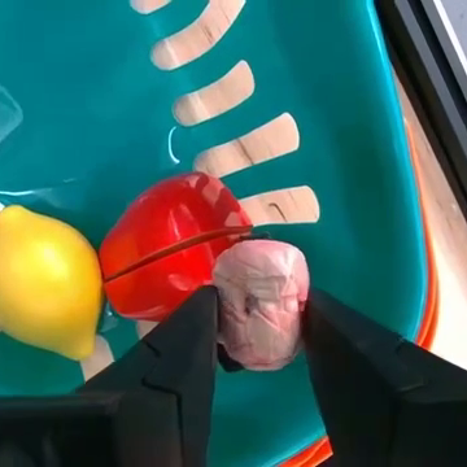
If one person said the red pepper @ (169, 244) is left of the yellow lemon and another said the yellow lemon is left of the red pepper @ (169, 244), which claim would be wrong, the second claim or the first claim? the first claim
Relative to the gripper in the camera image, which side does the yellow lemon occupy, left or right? left
